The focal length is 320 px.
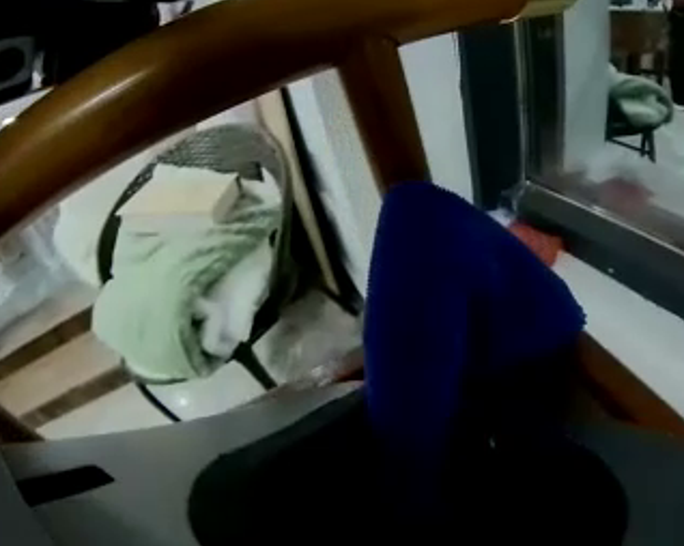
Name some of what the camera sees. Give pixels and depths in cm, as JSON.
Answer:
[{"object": "curved rail", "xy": [229, 54], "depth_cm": 6.8}, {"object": "blue cloth", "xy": [450, 321], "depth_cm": 8.7}]

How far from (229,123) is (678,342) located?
0.962 m

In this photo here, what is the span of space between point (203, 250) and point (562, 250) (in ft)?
2.076

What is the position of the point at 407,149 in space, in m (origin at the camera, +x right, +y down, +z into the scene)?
(0.020, -0.038, 0.094)

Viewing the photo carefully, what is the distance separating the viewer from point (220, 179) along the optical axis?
0.706m

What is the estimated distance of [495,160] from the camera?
548 mm

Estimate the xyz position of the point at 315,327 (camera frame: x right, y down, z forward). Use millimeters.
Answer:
(-90, 181, 1095)

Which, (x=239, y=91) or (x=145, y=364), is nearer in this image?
(x=239, y=91)

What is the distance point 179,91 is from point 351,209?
478 mm

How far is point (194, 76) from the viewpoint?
0.069m

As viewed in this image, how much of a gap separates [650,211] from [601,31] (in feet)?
1.549

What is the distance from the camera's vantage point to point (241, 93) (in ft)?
0.253

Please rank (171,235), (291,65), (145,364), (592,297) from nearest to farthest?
(291,65) → (592,297) → (145,364) → (171,235)

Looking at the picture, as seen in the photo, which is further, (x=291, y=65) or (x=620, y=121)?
(x=620, y=121)

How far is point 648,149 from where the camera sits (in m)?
0.750

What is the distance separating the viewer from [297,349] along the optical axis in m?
1.054

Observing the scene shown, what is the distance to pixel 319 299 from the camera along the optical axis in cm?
116.9

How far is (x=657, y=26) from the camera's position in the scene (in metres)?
1.412
